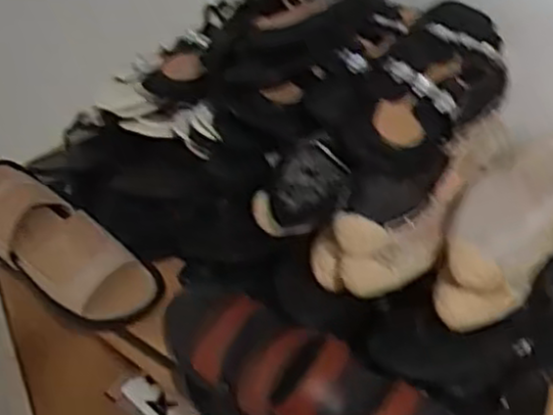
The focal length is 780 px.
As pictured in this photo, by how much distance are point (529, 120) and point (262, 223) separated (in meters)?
0.332

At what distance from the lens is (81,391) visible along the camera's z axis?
133.9cm

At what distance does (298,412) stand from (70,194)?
0.431 metres

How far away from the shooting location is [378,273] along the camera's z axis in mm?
745

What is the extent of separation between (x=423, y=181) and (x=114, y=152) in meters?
0.427

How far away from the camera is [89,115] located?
1.070 m

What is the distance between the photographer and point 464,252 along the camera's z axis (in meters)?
0.727

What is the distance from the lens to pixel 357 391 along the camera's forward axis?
698 millimetres

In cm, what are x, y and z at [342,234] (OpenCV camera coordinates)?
(6.3, 2.6, 74.2)

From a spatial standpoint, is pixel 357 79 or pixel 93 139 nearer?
pixel 357 79

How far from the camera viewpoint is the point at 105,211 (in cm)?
91.8

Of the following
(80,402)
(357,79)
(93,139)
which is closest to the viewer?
(357,79)

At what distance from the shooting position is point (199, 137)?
3.064ft

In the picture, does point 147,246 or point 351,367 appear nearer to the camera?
point 351,367

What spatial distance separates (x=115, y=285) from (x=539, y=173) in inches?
18.22

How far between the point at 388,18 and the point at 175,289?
1.334 ft

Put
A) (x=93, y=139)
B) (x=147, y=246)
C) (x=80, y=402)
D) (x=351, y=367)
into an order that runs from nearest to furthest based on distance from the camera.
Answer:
1. (x=351, y=367)
2. (x=147, y=246)
3. (x=93, y=139)
4. (x=80, y=402)

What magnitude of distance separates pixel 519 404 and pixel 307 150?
0.338 m

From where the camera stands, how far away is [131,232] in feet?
2.991

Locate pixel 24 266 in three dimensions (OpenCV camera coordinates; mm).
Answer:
(-289, 68, 894)

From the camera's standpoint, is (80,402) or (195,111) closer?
(195,111)

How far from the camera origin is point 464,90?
79.7 cm

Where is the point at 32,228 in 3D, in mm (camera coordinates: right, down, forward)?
(-292, 25, 933)
